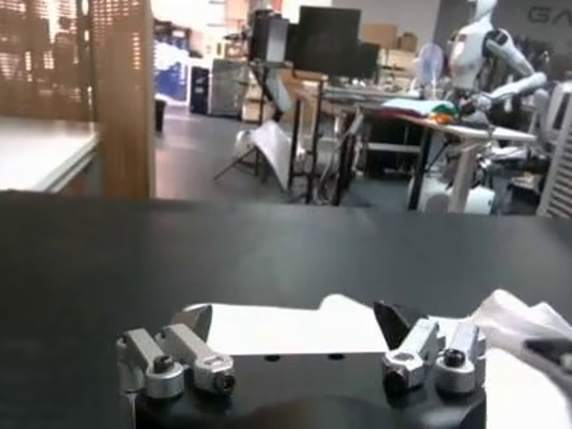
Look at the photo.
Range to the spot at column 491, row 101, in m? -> ~2.601 m
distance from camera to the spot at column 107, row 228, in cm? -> ~52.9 cm
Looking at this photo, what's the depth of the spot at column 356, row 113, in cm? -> ~228.6 cm
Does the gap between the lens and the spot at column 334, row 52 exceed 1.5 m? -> yep
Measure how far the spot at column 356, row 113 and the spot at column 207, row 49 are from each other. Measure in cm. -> ~491.7 cm
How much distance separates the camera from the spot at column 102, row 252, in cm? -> ~47.5 cm
